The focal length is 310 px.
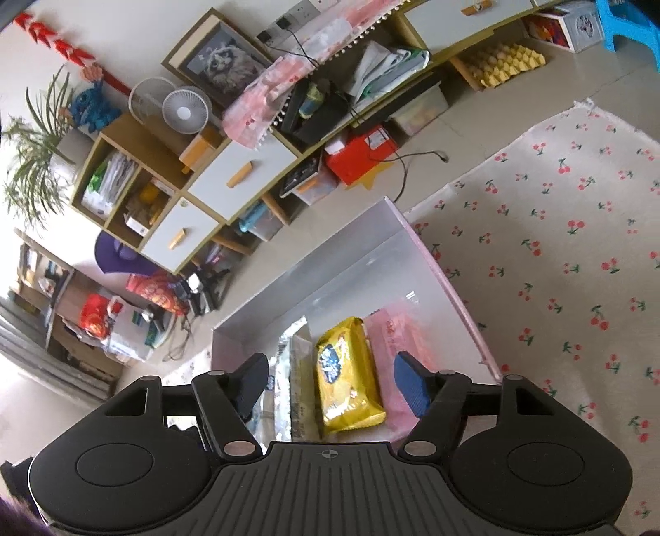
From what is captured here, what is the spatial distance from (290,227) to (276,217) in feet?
0.237

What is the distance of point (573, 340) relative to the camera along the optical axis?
14.9 centimetres

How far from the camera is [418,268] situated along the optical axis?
0.263 m

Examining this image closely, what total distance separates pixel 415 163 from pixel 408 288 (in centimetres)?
72.2

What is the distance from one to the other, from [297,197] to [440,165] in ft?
1.983

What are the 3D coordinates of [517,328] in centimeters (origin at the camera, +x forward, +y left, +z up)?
(18.1, -12.7, -3.0)

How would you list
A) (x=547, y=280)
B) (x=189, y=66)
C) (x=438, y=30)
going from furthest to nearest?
(x=189, y=66) > (x=438, y=30) > (x=547, y=280)

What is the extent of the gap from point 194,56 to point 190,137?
0.320 meters

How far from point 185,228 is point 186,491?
3.918ft

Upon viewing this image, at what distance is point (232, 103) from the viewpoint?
0.887 metres

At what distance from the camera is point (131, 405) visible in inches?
2.68

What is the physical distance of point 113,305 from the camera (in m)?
1.423

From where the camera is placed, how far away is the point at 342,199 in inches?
40.11

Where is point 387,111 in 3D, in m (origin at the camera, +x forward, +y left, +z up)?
(0.842, -0.177, 0.539)

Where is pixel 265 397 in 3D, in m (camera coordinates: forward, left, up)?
(0.264, 0.060, -0.103)

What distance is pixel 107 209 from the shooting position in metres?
0.968

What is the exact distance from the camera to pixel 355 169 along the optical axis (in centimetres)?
98.3

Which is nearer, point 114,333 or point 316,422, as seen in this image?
point 316,422

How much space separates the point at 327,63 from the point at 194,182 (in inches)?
23.41

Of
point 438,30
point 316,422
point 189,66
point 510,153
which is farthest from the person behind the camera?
point 189,66

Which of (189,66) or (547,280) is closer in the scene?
(547,280)

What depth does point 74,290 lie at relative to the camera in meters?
1.463

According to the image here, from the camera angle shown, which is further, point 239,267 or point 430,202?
point 239,267
